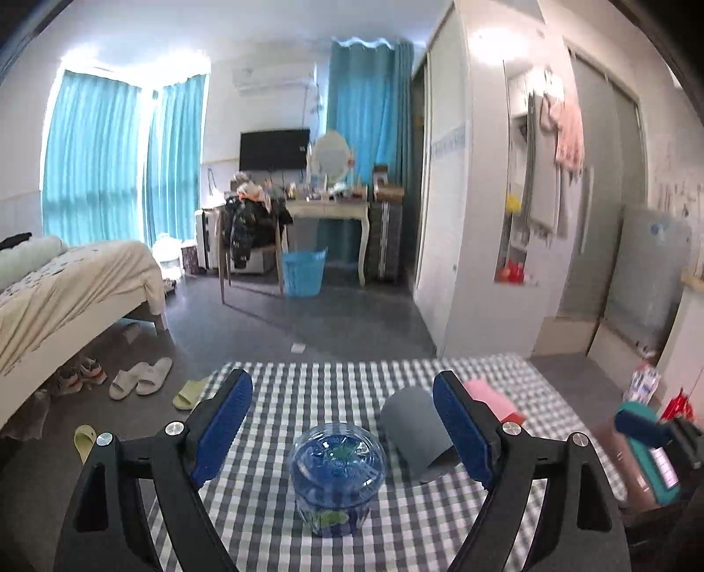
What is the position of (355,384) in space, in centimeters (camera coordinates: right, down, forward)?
(1.9, 12.4, 39.7)

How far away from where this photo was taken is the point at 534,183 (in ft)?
3.012

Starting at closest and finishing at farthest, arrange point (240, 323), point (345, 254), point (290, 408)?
point (290, 408) → point (240, 323) → point (345, 254)

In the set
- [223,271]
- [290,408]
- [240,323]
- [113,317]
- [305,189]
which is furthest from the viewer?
[305,189]

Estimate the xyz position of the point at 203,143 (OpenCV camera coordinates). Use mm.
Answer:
(-1582, -1799, 2392)

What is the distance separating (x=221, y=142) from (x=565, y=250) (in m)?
3.176

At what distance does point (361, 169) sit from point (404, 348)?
5.878 ft

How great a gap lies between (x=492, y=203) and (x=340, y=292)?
1.406 metres

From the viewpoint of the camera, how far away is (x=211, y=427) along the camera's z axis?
0.238 ft

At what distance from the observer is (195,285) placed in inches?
87.45

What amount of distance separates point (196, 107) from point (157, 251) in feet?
5.946

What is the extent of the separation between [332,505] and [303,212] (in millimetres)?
2237

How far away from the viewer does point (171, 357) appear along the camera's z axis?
1219 mm

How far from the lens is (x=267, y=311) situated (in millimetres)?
1804

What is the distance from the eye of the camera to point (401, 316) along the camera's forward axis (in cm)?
184.6

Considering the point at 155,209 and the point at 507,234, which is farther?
the point at 155,209

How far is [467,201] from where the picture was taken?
1024 mm

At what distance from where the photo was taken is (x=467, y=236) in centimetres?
108.0

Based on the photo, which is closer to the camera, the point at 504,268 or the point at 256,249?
the point at 504,268

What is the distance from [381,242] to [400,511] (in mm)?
2181

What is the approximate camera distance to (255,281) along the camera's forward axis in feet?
7.616

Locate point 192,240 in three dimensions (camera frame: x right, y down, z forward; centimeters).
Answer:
(-162.5, -66.2, 255.6)

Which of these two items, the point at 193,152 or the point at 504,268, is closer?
the point at 504,268
